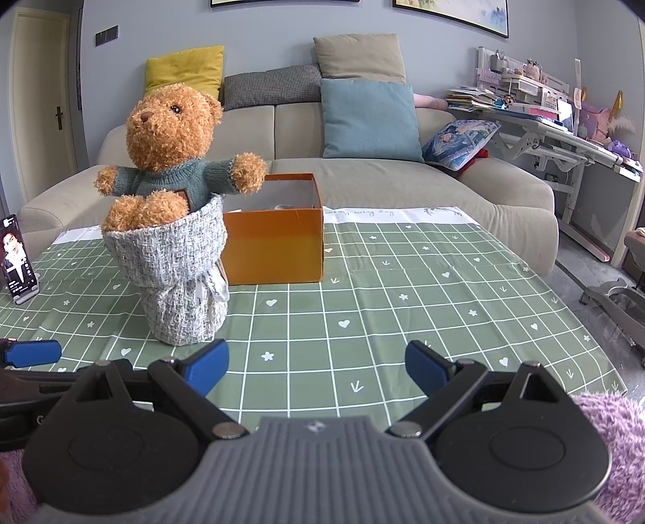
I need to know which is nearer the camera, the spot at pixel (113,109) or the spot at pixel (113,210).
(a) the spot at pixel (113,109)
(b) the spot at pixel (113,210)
(b)
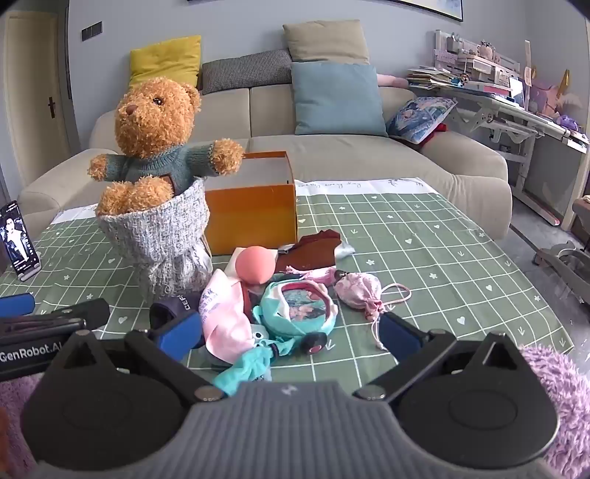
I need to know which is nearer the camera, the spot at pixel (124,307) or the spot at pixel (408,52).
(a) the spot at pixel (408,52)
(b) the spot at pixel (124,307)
(b)
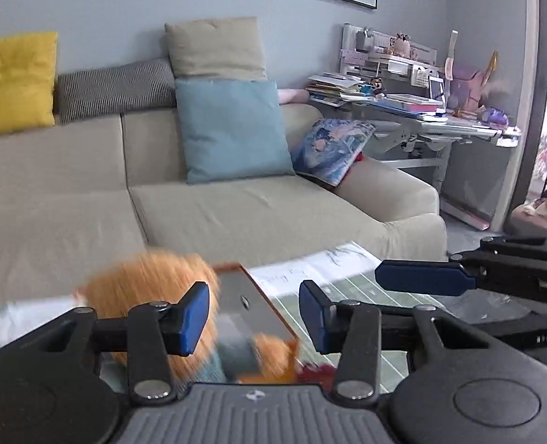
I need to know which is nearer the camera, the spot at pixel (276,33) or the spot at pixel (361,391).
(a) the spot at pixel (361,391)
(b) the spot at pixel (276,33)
(a)
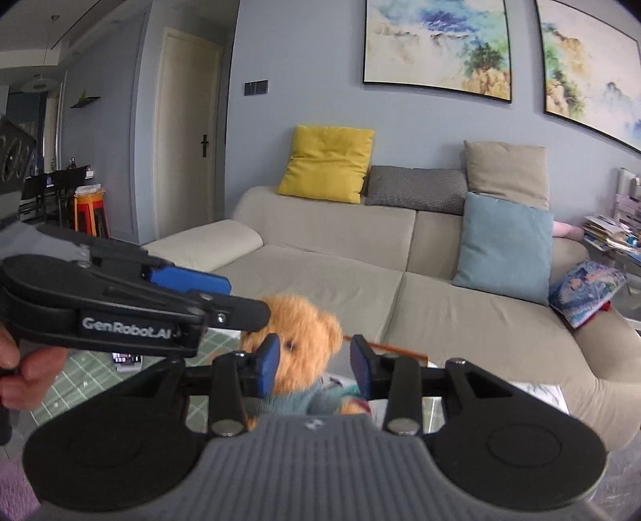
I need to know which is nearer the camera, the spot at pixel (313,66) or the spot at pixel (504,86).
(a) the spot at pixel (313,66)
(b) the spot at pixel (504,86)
(b)
